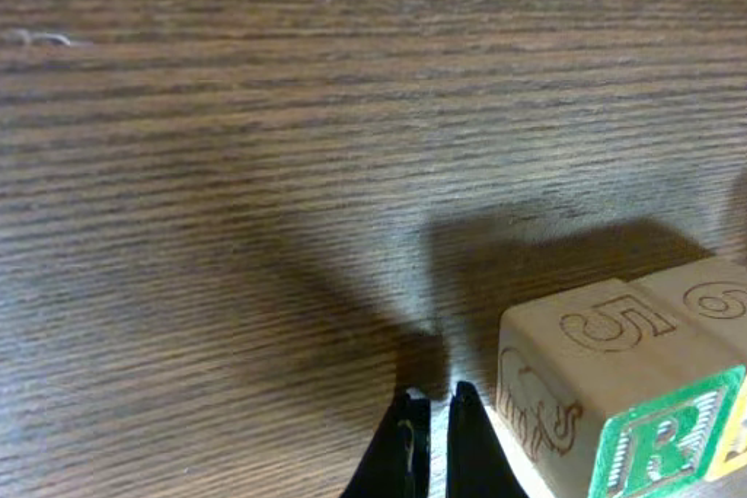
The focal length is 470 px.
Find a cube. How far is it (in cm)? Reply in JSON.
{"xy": [618, 386], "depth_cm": 7.4}
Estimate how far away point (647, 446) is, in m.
0.08
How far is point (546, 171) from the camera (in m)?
0.08
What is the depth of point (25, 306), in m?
0.06
